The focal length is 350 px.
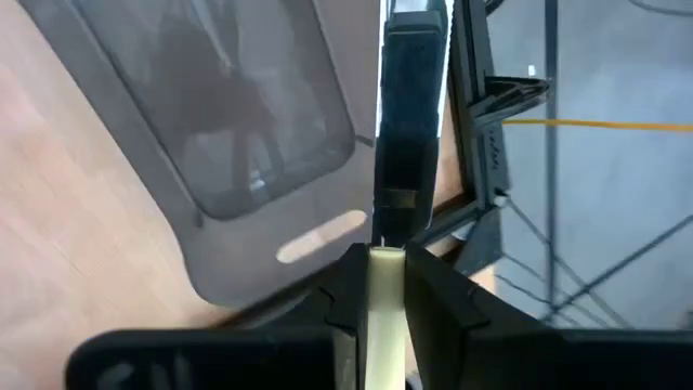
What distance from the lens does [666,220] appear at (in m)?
2.34

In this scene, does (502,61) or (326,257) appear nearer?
(326,257)

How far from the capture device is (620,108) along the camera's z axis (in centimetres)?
173.9

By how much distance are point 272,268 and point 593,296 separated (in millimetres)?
2684

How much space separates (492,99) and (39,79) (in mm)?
282

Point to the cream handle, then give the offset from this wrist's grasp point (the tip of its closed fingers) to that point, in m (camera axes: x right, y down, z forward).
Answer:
(381, 314), offset (-0.002, 0.012, -0.018)

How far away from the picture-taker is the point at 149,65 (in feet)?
0.63

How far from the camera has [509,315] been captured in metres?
0.06

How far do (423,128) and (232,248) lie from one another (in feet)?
0.65

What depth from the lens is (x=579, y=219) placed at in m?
1.93

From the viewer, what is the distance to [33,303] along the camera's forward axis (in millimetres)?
211

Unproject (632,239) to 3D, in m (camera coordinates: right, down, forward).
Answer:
(1.835, 0.275, 2.245)

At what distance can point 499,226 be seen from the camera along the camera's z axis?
1.035 feet

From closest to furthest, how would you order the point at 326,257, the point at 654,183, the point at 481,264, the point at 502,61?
the point at 326,257 < the point at 481,264 < the point at 502,61 < the point at 654,183

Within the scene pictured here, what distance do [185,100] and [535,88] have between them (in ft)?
0.82

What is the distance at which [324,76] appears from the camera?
0.23 metres

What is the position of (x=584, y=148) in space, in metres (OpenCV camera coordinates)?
(1.176, -0.240, 1.739)

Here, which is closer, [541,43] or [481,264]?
[481,264]
